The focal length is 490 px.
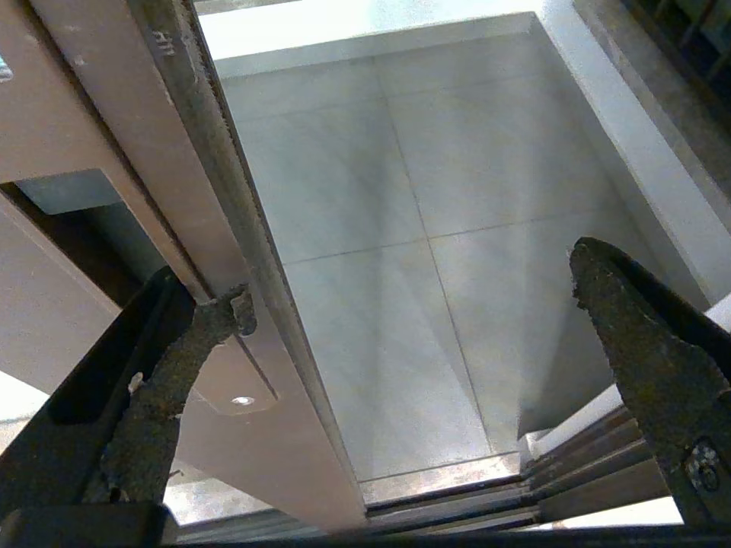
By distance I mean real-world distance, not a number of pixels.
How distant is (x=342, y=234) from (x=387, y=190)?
0.194m

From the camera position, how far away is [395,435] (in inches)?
44.44

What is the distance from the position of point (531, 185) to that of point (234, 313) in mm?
1313

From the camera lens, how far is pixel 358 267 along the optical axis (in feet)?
4.328

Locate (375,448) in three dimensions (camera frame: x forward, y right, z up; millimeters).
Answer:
(1118, 21, -404)

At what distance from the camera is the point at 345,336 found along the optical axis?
4.063 feet

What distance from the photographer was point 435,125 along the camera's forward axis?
150.6cm

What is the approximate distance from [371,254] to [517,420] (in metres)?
0.554

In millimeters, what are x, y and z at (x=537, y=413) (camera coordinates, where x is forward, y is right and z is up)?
(1129, 396, -324)

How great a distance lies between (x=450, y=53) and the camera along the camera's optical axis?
5.351 ft

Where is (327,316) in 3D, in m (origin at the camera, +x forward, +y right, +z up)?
(1.264, -0.104, -0.111)

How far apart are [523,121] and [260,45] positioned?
36.08 inches

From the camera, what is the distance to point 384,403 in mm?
1160

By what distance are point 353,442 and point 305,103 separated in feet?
3.457

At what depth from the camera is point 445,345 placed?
47.70 inches

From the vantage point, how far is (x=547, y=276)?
4.176 ft

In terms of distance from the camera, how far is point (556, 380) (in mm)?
1158

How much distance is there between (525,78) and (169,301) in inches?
63.67
